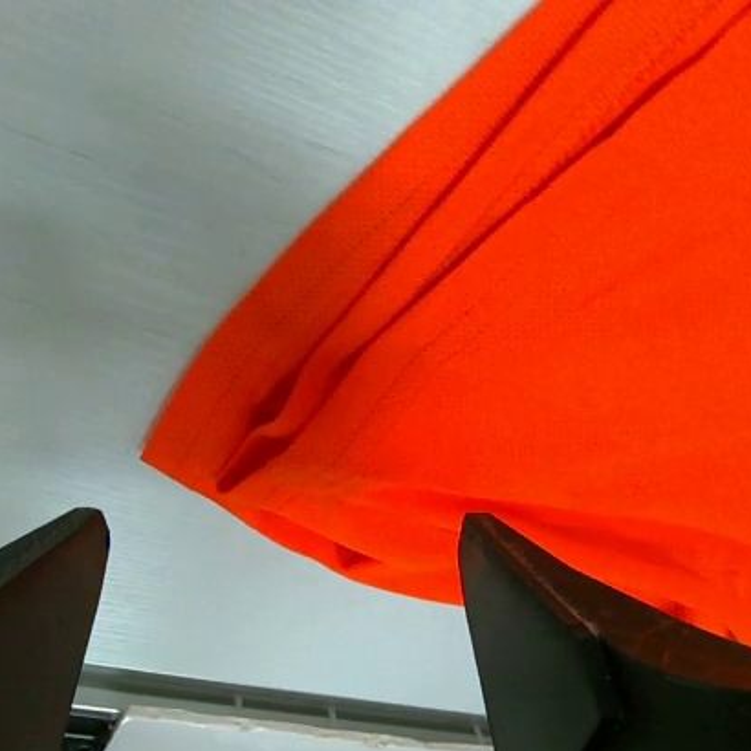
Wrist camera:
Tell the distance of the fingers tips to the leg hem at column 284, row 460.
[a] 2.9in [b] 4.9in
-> a
